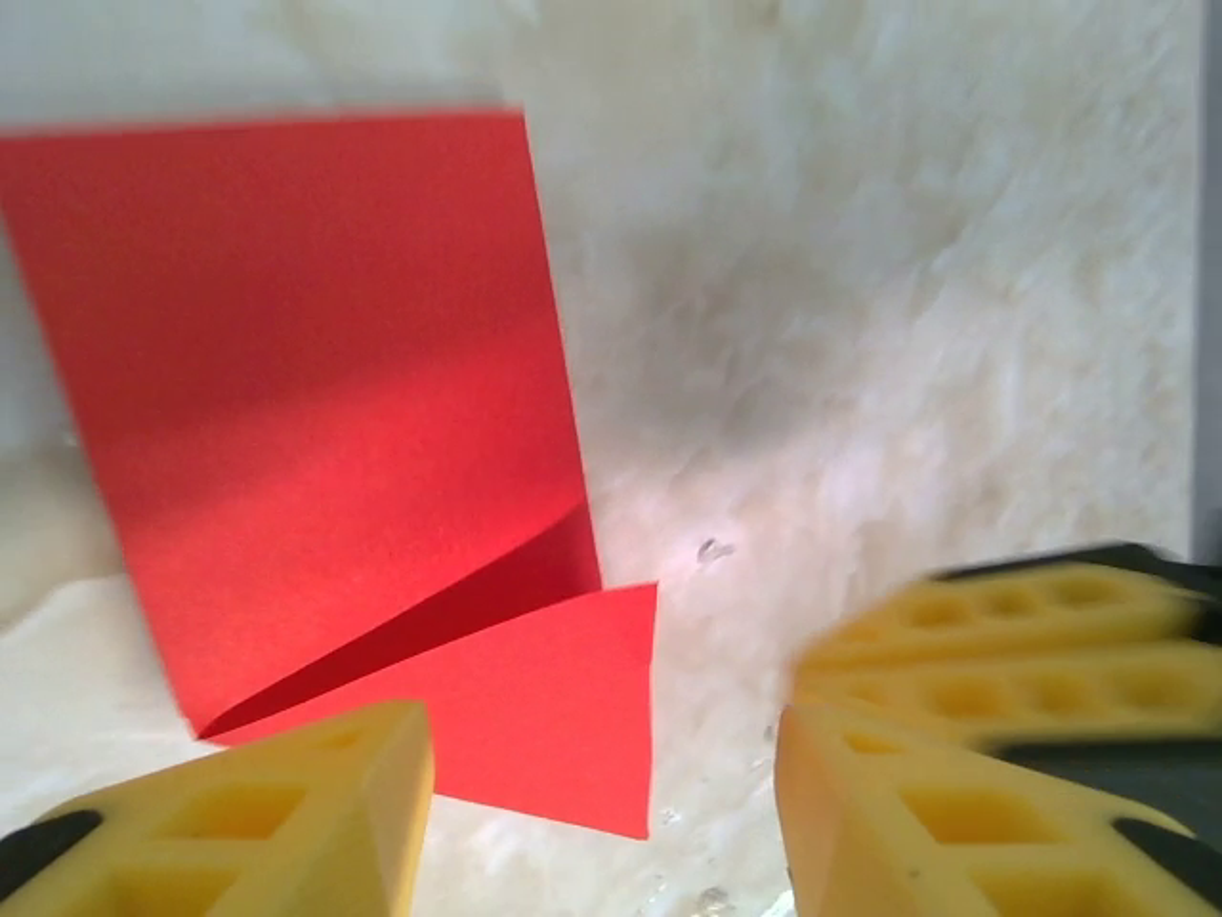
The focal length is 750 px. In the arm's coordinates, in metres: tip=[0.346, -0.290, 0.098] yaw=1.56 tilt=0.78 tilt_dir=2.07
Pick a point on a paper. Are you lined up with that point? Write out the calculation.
Paper: pixel (325, 363)
Where the gripper would land if it went straight down: (352, 599)
Gap right in the picture ≈ -0.005 m
Gap up in the picture ≈ 0.048 m
Picture right, in the arm's axes = (cos(yaw), sin(yaw)) = (cos(1.56), sin(1.56)) = (0.011, 1.000)
Picture up, in the arm's axes = (-sin(yaw), cos(yaw)) = (-1.000, 0.011)
Move = gap right × picture right + gap up × picture up = -0.005 × (0.011, 1.000) + 0.048 × (-1.000, 0.011) = (-0.048, -0.004) m
Goal = tip + move = (0.346, -0.290) + (-0.048, -0.004) = (0.298, -0.294) m
Length of the move = √((-0.048)² + (-0.004)²) = 0.048 m
Lined up (within 0.02 m)? 0.048 ≥ 0.02, so no
